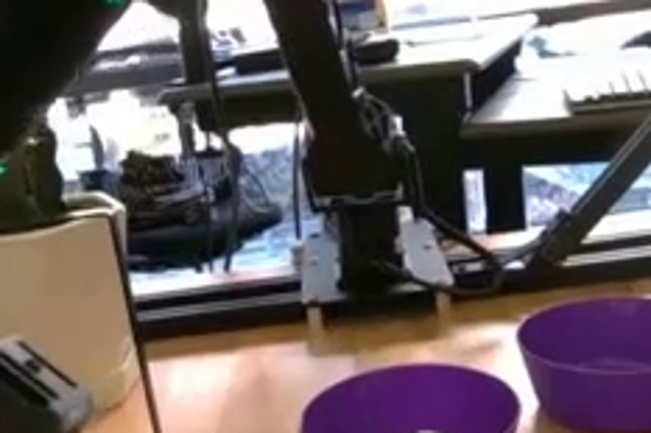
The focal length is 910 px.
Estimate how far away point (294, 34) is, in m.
0.578
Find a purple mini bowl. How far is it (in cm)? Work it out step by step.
Pixel: (392, 403)
Edge pixels: (303, 414), (515, 427)
Apparent size = sqrt((515 - 303)^2 + (427 - 414)^2) = 212 px
True size ≈ 11.9 cm
Depth = focal length * true size / apparent size = 910 * 11.9 / 212 = 51.1 cm
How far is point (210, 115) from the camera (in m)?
1.257
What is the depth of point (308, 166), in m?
0.683
